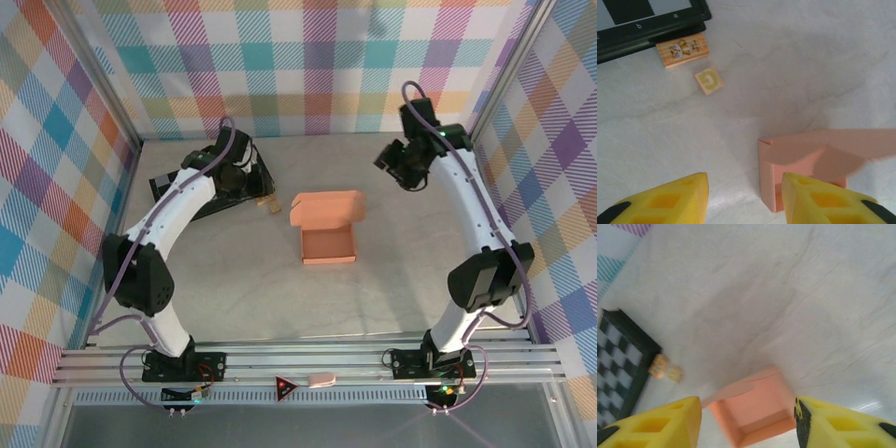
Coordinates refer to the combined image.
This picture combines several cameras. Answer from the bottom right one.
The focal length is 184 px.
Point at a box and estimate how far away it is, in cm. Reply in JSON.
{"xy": [758, 408], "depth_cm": 36.4}
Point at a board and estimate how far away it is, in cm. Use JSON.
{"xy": [616, 359], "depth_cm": 46.2}
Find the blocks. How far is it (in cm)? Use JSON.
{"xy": [659, 366], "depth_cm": 43.9}
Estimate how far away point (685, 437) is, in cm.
7.1
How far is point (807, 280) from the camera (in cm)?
29.6
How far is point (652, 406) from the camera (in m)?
0.494
